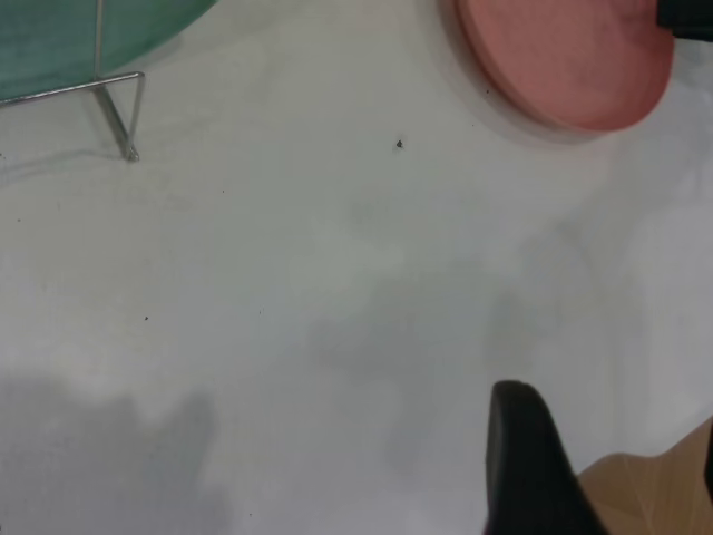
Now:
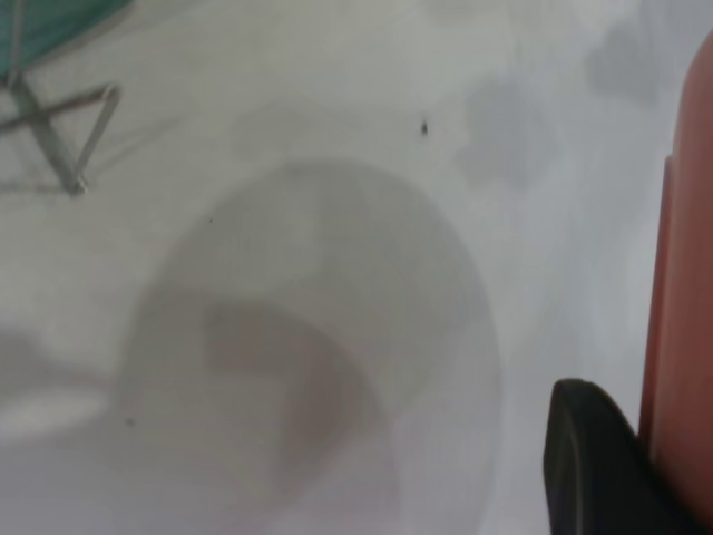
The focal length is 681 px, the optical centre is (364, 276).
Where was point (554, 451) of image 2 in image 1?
on the gripper
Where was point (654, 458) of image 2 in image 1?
on the gripper
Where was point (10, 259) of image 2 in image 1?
[146, 233]
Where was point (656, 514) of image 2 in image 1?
on the gripper
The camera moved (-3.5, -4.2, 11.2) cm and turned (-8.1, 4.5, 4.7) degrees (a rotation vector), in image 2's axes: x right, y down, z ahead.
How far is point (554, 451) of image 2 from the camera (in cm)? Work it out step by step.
Match in image 1: it moves with the camera, so can't triangulate
Depth ≈ 12.2 cm
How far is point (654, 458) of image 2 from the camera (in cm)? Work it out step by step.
Match in image 1: it moves with the camera, so can't triangulate
Depth ≈ 10.8 cm
